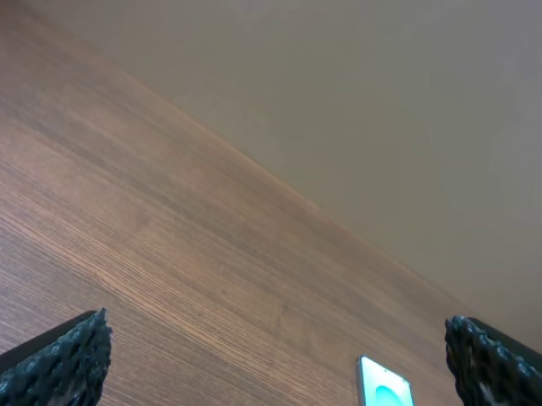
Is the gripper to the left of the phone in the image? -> Yep
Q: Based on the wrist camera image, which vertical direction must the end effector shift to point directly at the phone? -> Down
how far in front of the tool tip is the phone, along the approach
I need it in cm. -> 18.0 cm
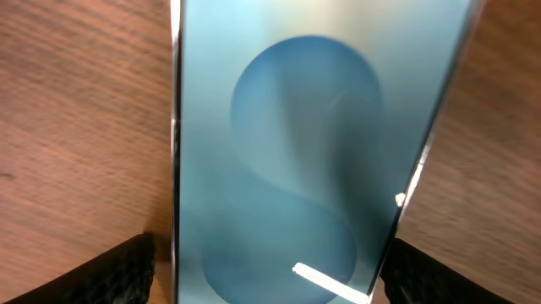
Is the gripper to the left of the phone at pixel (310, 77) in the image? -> Yep
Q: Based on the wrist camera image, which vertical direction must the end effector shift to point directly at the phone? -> Up
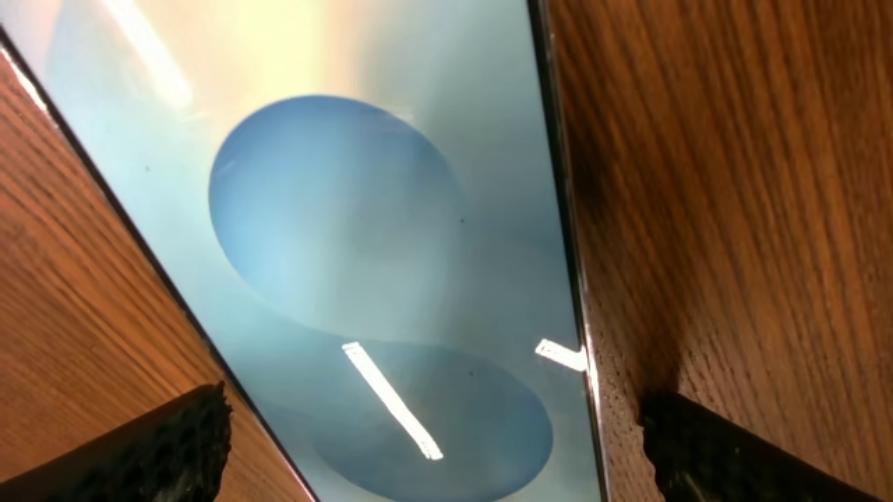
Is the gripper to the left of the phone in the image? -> Nope
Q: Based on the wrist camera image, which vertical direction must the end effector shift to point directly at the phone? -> Up
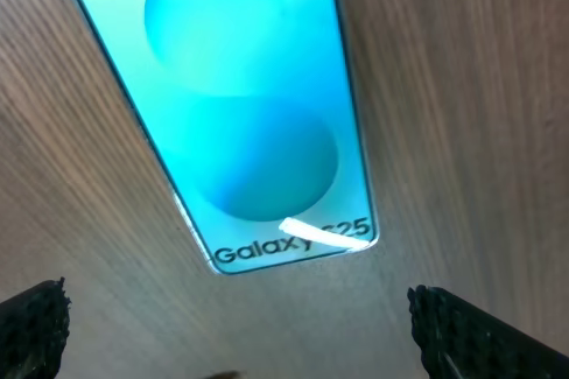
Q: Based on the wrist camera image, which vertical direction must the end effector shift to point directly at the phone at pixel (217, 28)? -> Up
